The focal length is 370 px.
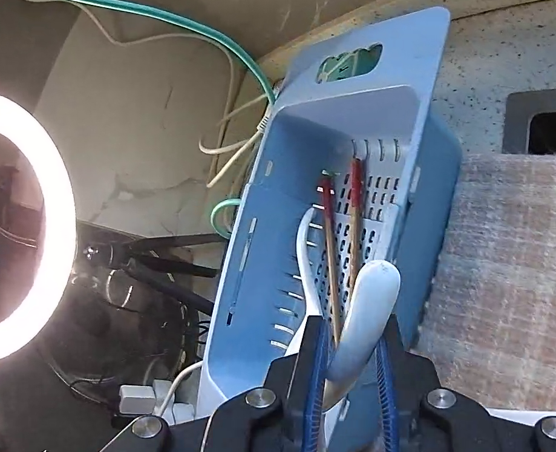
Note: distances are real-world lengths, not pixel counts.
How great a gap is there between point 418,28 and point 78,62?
417mm

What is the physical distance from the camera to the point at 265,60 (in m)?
0.499

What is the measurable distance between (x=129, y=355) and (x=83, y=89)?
1.509 feet

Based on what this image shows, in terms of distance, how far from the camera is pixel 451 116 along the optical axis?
0.270 meters

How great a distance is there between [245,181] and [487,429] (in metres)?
0.503

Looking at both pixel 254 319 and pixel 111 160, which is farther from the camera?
pixel 111 160

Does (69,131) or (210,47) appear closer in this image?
(69,131)

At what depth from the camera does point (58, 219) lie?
0.340 metres

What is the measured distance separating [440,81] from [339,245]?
0.565ft

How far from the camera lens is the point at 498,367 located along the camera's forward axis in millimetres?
165

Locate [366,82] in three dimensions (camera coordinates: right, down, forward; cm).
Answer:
(5.8, -9.9, 23.8)

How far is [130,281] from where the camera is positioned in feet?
2.119

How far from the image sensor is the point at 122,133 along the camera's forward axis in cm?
45.7

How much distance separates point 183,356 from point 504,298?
0.503 metres

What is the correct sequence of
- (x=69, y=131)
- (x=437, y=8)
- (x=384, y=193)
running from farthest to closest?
(x=69, y=131)
(x=384, y=193)
(x=437, y=8)

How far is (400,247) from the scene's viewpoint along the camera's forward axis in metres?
0.201

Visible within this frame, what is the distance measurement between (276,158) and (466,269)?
204 mm

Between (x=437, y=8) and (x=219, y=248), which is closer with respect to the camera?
(x=437, y=8)

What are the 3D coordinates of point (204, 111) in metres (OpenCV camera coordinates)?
(-0.109, -0.162, 0.515)

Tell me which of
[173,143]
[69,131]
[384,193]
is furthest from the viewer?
[173,143]

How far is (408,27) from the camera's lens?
0.217m

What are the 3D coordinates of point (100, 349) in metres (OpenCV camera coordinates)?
(-0.331, 0.217, 0.602)

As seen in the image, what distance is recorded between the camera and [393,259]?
0.653ft
